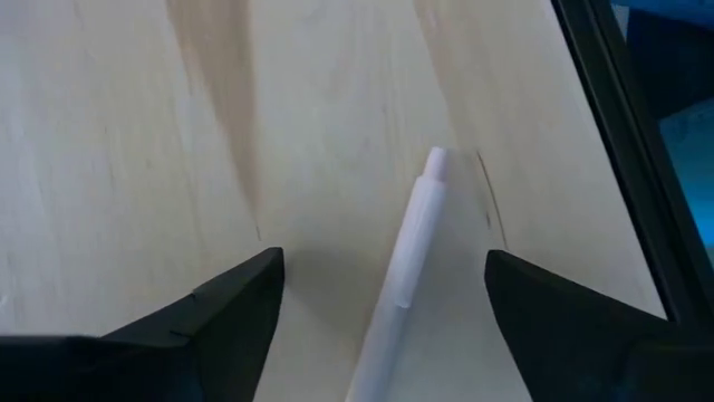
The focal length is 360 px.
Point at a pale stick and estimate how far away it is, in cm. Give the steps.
Pixel: (404, 278)
Edges: (387, 272), (416, 282)
Apparent size = √((416 − 387)² + (282 − 272)²) = 31 px
Actual size ≈ 1.0 cm
Distance = focal length × actual size ÷ apparent size = 360 × 1.0 ÷ 31 = 11.6 cm
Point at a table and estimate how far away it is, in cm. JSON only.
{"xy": [135, 133], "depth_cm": 12.1}
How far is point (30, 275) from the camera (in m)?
0.11
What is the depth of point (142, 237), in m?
0.12
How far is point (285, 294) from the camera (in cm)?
12.1
